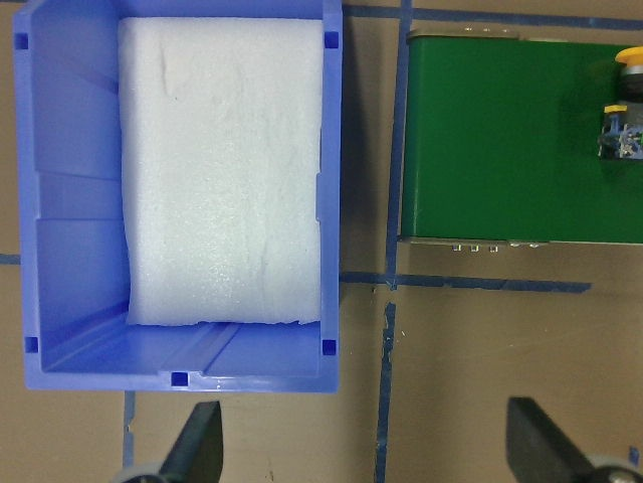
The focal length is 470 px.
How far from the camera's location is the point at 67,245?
0.32m

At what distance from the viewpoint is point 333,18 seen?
10.93 inches

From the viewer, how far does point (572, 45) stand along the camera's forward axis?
13.45 inches

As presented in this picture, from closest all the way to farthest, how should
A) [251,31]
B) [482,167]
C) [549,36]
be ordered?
[482,167] → [251,31] → [549,36]

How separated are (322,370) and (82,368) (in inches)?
6.11

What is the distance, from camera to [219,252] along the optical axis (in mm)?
391

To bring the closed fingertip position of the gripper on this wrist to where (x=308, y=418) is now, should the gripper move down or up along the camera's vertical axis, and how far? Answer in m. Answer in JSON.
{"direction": "down", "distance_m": 0.105}

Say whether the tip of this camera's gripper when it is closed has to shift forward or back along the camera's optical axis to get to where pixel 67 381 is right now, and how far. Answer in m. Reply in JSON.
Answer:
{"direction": "forward", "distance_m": 0.133}

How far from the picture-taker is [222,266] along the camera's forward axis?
39.1 centimetres

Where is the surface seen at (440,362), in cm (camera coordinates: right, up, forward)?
(10.7, -11.0, 42.9)

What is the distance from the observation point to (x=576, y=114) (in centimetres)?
34.6

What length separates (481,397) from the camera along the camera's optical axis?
0.43 metres

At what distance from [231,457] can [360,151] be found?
0.31 meters

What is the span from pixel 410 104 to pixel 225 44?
0.527 ft

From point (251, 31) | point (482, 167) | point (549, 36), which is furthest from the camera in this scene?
point (549, 36)

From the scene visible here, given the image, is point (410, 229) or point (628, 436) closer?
point (410, 229)

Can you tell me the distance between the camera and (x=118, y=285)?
390mm

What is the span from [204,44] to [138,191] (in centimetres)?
13.3

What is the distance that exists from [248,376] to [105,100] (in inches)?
9.75

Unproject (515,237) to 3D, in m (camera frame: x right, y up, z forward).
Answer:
(0.144, 0.004, 0.350)

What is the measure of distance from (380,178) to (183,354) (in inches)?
8.74

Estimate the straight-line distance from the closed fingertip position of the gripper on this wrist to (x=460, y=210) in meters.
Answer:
0.23

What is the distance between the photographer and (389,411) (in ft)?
1.42

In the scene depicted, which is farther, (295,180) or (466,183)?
(295,180)

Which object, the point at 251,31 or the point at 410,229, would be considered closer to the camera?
the point at 410,229

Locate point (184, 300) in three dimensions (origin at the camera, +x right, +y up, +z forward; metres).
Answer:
(-0.118, -0.048, 0.393)

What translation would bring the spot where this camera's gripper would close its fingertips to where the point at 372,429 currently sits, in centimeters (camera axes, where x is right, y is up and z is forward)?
(3.2, -11.5, 27.4)
